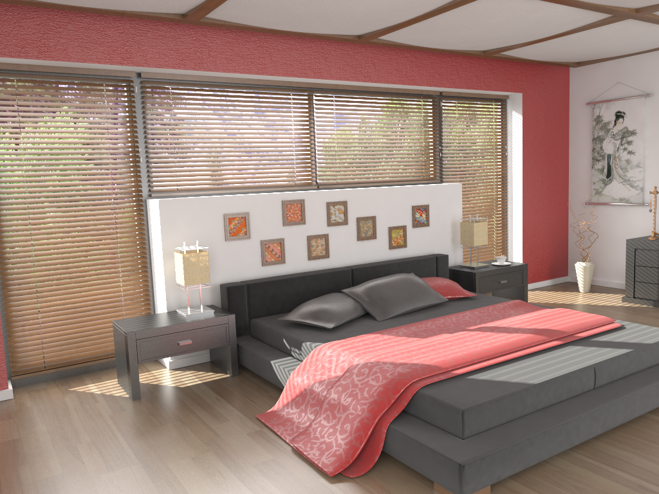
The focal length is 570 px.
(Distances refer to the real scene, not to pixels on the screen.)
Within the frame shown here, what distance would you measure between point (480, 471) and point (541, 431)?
1.28 feet

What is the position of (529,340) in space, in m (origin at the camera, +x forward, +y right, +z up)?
(3.17, 1.11, -0.52)

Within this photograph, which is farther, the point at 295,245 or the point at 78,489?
the point at 295,245

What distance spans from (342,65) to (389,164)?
104cm

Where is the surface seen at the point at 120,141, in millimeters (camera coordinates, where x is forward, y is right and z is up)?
(4019, -1471, 745)

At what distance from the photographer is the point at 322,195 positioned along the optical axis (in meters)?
4.62

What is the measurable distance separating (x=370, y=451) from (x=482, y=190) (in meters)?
4.12

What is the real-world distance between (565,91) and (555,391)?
183 inches

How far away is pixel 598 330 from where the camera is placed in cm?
340

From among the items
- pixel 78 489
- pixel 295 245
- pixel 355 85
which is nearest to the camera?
pixel 78 489

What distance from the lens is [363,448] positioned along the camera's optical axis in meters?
2.60

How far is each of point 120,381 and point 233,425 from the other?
1.08m

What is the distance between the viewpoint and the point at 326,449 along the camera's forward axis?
2.63 metres

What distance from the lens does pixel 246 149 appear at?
4547 millimetres

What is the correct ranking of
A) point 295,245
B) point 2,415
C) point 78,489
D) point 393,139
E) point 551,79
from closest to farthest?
1. point 78,489
2. point 2,415
3. point 295,245
4. point 393,139
5. point 551,79

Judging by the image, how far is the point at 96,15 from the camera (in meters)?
3.70

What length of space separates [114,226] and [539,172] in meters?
4.44

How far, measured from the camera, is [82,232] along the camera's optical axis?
3982 mm

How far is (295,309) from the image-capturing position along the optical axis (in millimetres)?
3908

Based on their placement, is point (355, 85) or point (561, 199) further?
point (561, 199)

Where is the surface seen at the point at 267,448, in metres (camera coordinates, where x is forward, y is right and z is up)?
(2.78, -0.30, -0.98)

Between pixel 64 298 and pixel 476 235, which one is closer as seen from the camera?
pixel 64 298

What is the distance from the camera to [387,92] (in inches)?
208
